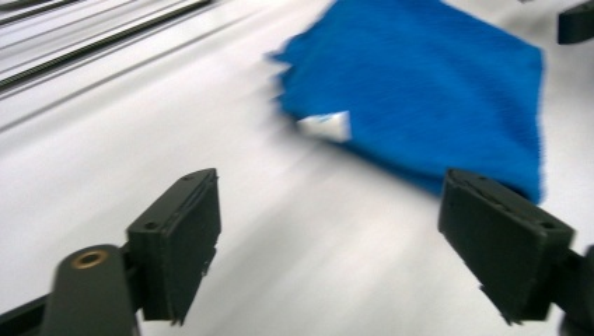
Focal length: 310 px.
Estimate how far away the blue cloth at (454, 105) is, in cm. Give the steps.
Physical size: about 16.5 cm
Edge pixels: (302, 33), (540, 146)
Size in pixels = sqrt((540 - 302)^2 + (146 - 33)^2) = 263 px
Depth = focal length * physical size / size in pixels = 310 * 16.5 / 263 = 19.4 cm
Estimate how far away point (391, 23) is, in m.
0.217
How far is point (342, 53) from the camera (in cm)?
19.6
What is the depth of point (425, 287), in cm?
14.5
